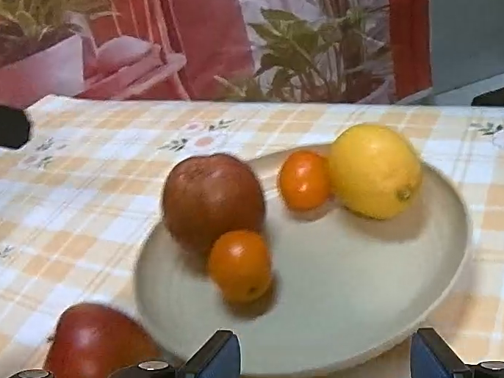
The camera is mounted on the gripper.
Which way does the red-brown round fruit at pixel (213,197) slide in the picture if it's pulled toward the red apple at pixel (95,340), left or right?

Left.

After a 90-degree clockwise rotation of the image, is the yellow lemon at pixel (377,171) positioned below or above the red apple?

Below.

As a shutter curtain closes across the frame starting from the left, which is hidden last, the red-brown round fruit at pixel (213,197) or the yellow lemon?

The yellow lemon.

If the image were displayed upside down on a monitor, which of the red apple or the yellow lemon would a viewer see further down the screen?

The yellow lemon.

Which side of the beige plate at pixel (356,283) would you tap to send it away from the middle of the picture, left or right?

Left.

